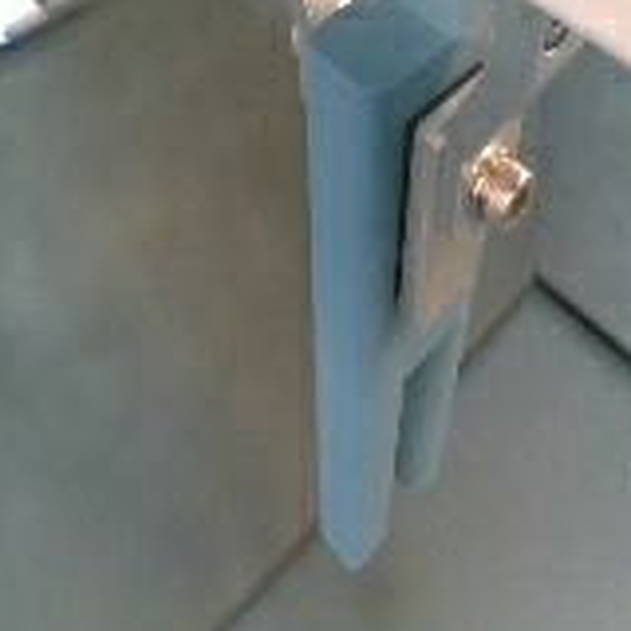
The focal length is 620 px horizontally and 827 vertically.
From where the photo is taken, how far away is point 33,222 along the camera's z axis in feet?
0.861

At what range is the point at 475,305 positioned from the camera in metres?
0.375

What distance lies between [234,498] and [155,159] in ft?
0.408

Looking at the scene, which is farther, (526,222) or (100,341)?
(526,222)

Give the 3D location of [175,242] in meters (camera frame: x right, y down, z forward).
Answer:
(-0.064, -0.025, 0.290)

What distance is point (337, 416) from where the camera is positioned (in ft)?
0.576

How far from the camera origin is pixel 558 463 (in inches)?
13.33

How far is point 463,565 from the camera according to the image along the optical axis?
12.24 inches

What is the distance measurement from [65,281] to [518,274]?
26.9 centimetres

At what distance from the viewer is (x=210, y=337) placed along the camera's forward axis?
0.971 feet

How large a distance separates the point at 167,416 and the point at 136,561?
5.1cm

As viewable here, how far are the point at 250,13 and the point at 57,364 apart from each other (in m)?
0.155

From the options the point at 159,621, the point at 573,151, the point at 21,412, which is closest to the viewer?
the point at 21,412

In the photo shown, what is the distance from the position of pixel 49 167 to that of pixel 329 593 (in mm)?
196

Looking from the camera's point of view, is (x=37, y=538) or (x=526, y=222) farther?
(x=526, y=222)

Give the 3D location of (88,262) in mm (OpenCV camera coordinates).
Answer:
(-97, -17, 272)

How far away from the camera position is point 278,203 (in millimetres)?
314

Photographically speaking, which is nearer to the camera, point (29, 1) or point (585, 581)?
point (585, 581)

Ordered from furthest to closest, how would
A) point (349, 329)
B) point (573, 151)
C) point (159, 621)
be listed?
point (573, 151)
point (159, 621)
point (349, 329)

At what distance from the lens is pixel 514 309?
1.304 ft

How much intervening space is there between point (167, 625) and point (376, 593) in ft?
0.334

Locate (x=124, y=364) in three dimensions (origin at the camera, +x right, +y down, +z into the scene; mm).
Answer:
(-84, 17, 277)

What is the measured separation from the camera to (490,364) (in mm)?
376
